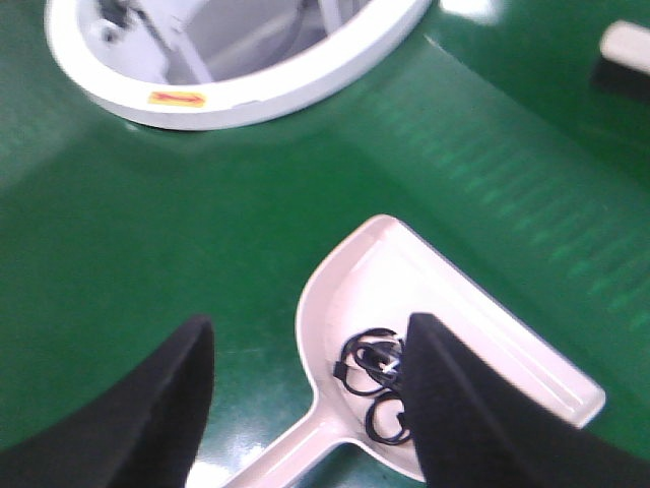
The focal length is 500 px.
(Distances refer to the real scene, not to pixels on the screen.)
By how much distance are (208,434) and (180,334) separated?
37.8cm

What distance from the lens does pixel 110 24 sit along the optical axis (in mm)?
799

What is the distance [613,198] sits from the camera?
0.452 metres

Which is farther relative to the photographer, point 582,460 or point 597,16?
point 597,16

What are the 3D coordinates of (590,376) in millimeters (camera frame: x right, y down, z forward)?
(216, 119, 389)

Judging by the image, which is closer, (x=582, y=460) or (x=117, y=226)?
(x=582, y=460)

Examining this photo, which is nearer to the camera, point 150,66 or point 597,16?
point 597,16

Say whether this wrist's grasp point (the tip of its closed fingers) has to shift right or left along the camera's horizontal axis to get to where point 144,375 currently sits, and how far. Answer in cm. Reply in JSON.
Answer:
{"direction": "left", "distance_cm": 2.9}

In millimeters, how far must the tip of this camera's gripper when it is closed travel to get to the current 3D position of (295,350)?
346

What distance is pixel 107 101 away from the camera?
0.630m

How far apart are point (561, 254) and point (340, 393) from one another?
0.225m

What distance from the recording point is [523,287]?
43.4cm

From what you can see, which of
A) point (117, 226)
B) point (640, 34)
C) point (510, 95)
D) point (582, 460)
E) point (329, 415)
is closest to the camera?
point (582, 460)

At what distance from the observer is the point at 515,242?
0.454m

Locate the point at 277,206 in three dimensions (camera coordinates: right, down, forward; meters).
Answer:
(-0.035, -0.016, 0.537)

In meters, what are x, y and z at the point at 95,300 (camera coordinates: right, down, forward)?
(-0.225, 0.082, 0.533)

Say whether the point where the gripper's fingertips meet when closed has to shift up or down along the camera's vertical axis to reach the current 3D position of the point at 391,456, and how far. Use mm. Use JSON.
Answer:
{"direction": "down", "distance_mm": 142}

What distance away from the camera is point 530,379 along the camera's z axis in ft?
1.295

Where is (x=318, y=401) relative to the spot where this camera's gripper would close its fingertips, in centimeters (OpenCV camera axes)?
(0.6, 10.0, 24.5)

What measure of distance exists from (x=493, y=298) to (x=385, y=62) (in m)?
0.309

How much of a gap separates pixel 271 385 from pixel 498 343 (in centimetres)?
19.6

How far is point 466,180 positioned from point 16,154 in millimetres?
582

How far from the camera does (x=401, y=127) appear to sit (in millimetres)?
549

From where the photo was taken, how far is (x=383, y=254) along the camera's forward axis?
0.475 m

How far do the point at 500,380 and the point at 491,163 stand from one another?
449 mm

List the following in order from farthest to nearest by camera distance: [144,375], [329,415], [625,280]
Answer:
1. [625,280]
2. [329,415]
3. [144,375]

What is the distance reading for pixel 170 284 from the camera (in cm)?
52.2
